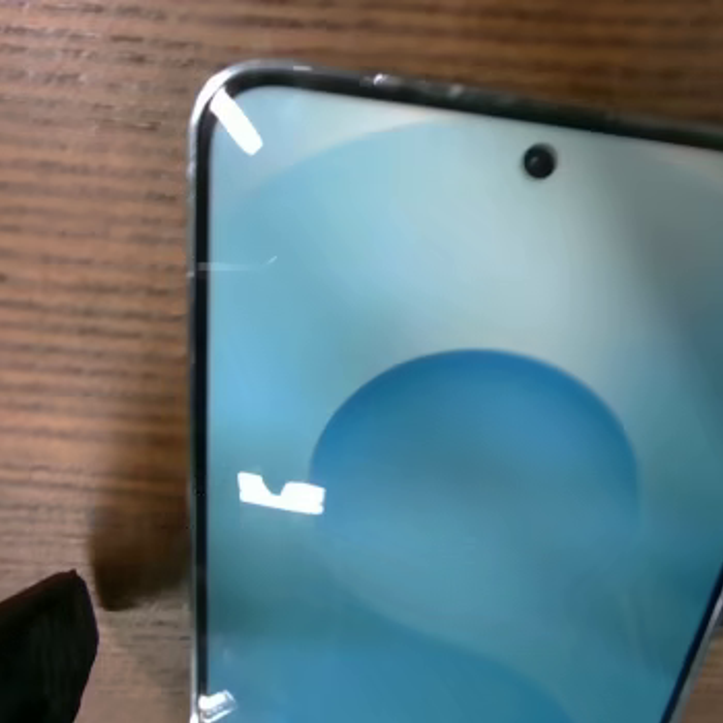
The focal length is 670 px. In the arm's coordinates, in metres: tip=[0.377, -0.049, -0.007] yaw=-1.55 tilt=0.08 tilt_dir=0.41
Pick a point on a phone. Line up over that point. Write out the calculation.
Phone: pixel (523, 288)
Where the gripper would land: (420, 602)
Offset right in the image ≈ 0.012 m
Offset up in the image ≈ 0.047 m
Image right, in the arm's axes = (cos(yaw), sin(yaw)) = (cos(-1.55), sin(-1.55)) = (0.021, -1.000)
Image up, in the arm's axes = (-sin(yaw), cos(yaw)) = (1.000, 0.021)
Move = offset right · image right + offset up · image up = 0.012 · (0.021, -1.000) + 0.047 · (1.000, 0.021) = (0.047, -0.011) m
Goal = tip + move = (0.377, -0.049) + (0.047, -0.011) = (0.424, -0.060) m
Distance to move = √(0.047² + (-0.011)²) = 0.048 m
Lined up already (within 0.02 m)? 0.048 ≥ 0.02, so no
